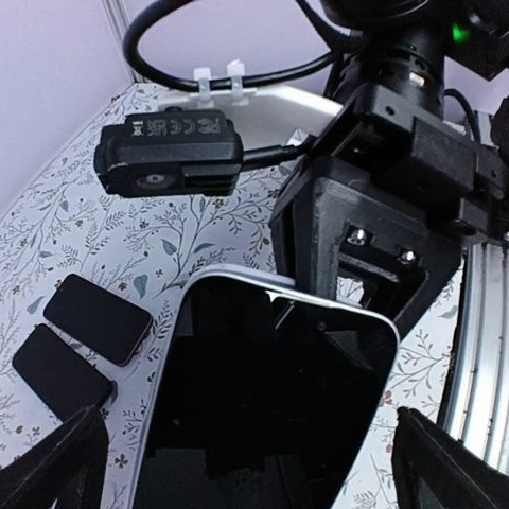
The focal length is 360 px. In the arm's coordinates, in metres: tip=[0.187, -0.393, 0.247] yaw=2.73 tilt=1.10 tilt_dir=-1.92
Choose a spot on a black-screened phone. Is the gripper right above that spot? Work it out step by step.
Black-screened phone: at (261, 393)
Where the gripper would land: (252, 437)
Error right in the image ≈ 0.003 m
Error up in the image ≈ 0.012 m
Image right, in the arm's axes = (cos(yaw), sin(yaw)) = (cos(2.73), sin(2.73)) = (-0.916, 0.400)
Image up, in the arm's axes = (-sin(yaw), cos(yaw)) = (-0.400, -0.916)
Move = error right * image right + error up * image up = 0.003 * (-0.916, 0.400) + 0.012 * (-0.400, -0.916) = (-0.008, -0.010) m
Target = tip + move = (0.187, -0.393) + (-0.008, -0.010) = (0.179, -0.403) m
Distance to move = sqrt((-0.008)^2 + (-0.010)^2) = 0.013 m
Lined up (within 0.02 m)? 0.013 < 0.02, so yes
